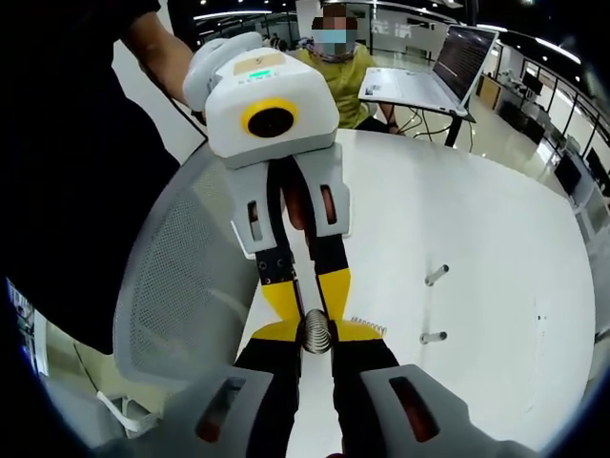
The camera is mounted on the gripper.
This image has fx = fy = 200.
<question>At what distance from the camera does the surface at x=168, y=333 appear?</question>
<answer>8.5in.</answer>
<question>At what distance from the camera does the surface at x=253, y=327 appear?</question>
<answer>10.6in.</answer>
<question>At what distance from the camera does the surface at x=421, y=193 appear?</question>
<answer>14.7in.</answer>
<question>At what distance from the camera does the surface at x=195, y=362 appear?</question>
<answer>9.9in.</answer>
